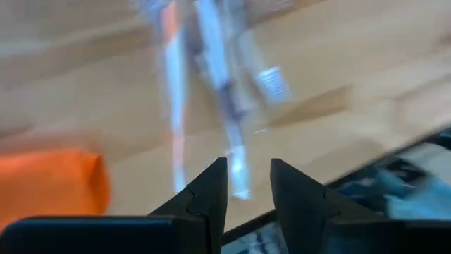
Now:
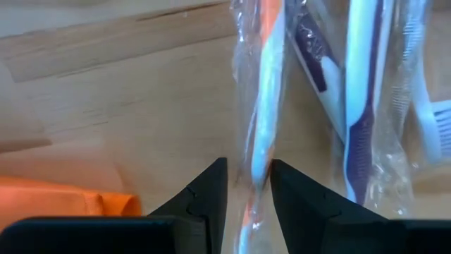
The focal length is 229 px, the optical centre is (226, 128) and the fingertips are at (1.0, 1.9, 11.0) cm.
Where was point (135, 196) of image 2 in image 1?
[100, 156]
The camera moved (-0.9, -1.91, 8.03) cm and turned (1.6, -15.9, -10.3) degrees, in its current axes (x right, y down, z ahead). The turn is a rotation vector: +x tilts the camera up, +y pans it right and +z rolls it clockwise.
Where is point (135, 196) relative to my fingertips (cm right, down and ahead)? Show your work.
Same point in image 1: (100, 156)
Lens distortion: small
With the camera's turn undone = (100, 156) rotated by (-1.6, 15.9, 10.3) degrees = (170, 144)
Parallax in y = 144 − 196 = -52 px
Pixels from centre = 144 − 128 = 16 px
Depth = (focal length × move down − pixels from centre × move ahead) ÷ parallax = (229 × (-1.91) − 16 × 8.03) ÷ (-52) = (-437.39 − 128.48) ÷ (-52) = -565.87 ÷ (-52) = 10.9 cm
Right of the camera = (x − centre x) × depth ÷ focal length = (135 − 226) × 10.9 ÷ 229 = -4.3 cm
Down from the camera = (y − centre y) × depth ÷ focal length = (196 − 128) × 10.9 ÷ 229 = 3.2 cm
From the fingertips = (right, down, depth) − fingertips = (-4.3, 3.2, 10.9) − (1.0, 1.9, 11.0) = (-5.3, 1.3, -0.1) cm
Between the fingers? no
